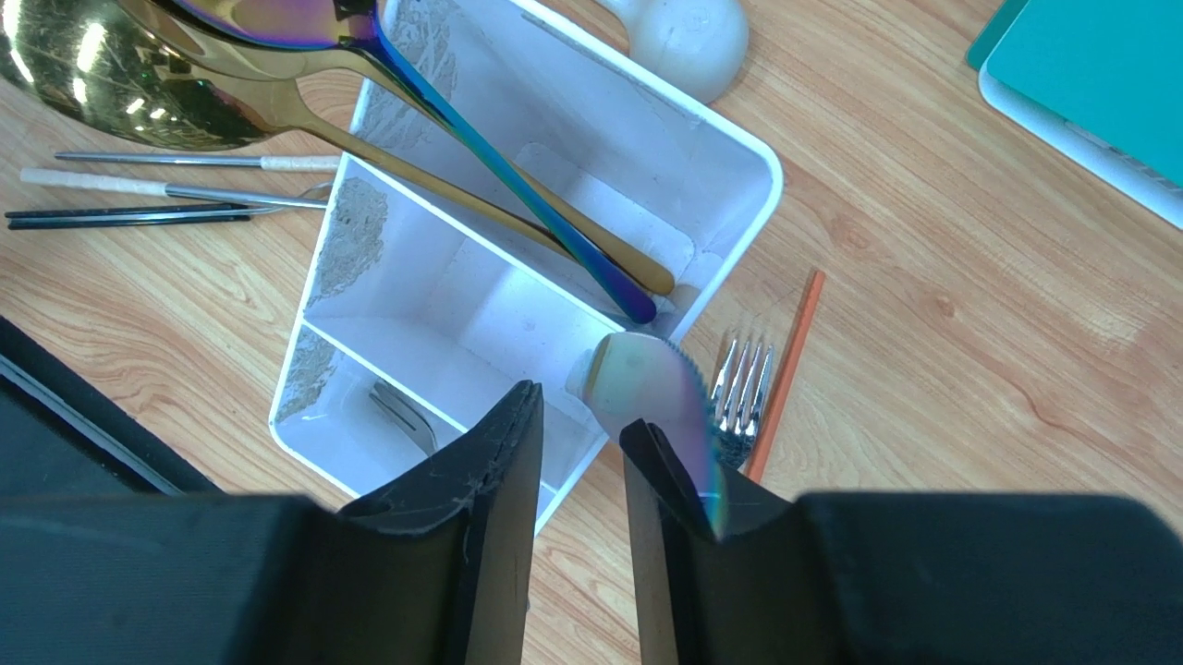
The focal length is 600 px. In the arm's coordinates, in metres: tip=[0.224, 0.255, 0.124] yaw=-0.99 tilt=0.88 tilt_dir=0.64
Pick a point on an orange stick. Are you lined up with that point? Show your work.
Orange stick: at (786, 367)
Going straight down, the gripper lands at: (604, 369)
Gap right in the picture ≈ 0.076 m
Gap up in the picture ≈ 0.001 m
Picture right, in the arm's axes = (cos(yaw), sin(yaw)) = (cos(-0.99), sin(-0.99)) = (0.549, -0.836)
Picture up, in the arm's axes = (-sin(yaw), cos(yaw)) = (0.836, 0.549)
Move = gap right · picture right + gap up · picture up = 0.076 · (0.549, -0.836) + 0.001 · (0.836, 0.549) = (0.043, -0.063) m
New position = tip + move = (0.224, 0.255) + (0.043, -0.063) = (0.267, 0.192) m
Length of the move = √(0.043² + (-0.063)²) = 0.076 m
Lined up (within 0.02 m)? 0.076 ≥ 0.02, so no
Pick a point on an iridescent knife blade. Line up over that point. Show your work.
Iridescent knife blade: at (664, 405)
Going straight down, the gripper lands at: (604, 369)
Gap right in the picture ≈ 0.018 m
Gap up in the picture ≈ 0.002 m
Picture right, in the arm's axes = (cos(yaw), sin(yaw)) = (cos(-0.99), sin(-0.99)) = (0.549, -0.836)
Picture up, in the arm's axes = (-sin(yaw), cos(yaw)) = (0.836, 0.549)
Move = gap right · picture right + gap up · picture up = 0.018 · (0.549, -0.836) + 0.002 · (0.836, 0.549) = (0.012, -0.014) m
New position = tip + move = (0.224, 0.255) + (0.012, -0.014) = (0.236, 0.241) m
Length of the move = √(0.012² + (-0.014)²) = 0.018 m
Lined up to begin with (within 0.02 m)? 0.018 < 0.02, so yes
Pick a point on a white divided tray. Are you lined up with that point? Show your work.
White divided tray: at (722, 152)
Going straight down, the gripper lands at: (604, 369)
Gap right in the picture ≈ 0.032 m
Gap up in the picture ≈ 0.057 m
Picture right, in the arm's axes = (cos(yaw), sin(yaw)) = (cos(-0.99), sin(-0.99)) = (0.549, -0.836)
Picture up, in the arm's axes = (-sin(yaw), cos(yaw)) = (0.836, 0.549)
Move = gap right · picture right + gap up · picture up = 0.032 · (0.549, -0.836) + 0.057 · (0.836, 0.549) = (0.065, 0.005) m
New position = tip + move = (0.224, 0.255) + (0.065, 0.005) = (0.289, 0.260) m
Length of the move = √(0.065² + 0.005²) = 0.065 m
Lined up (within 0.02 m)? 0.065 ≥ 0.02, so no
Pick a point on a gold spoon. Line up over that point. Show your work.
Gold spoon: at (125, 77)
Going straight down, the gripper lands at: (604, 369)
Gap right in the picture ≈ -0.093 m
Gap up in the picture ≈ 0.070 m
Picture right, in the arm's axes = (cos(yaw), sin(yaw)) = (cos(-0.99), sin(-0.99)) = (0.549, -0.836)
Picture up, in the arm's axes = (-sin(yaw), cos(yaw)) = (0.836, 0.549)
Move = gap right · picture right + gap up · picture up = -0.093 · (0.549, -0.836) + 0.070 · (0.836, 0.549) = (0.007, 0.116) m
New position = tip + move = (0.224, 0.255) + (0.007, 0.116) = (0.231, 0.371) m
Length of the move = √(0.007² + 0.116²) = 0.116 m
Lined up to begin with (within 0.02 m)? 0.116 ≥ 0.02, so no
